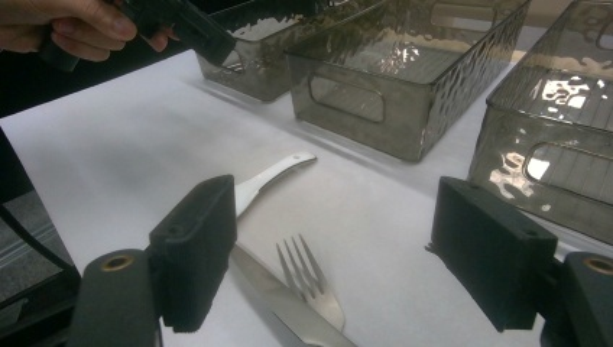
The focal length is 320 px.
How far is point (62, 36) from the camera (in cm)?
23.9
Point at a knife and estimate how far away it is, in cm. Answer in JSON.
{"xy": [311, 328], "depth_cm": 17.0}
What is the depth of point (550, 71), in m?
0.37
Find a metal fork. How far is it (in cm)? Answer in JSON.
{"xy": [311, 289], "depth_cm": 19.9}
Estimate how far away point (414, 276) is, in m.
0.20
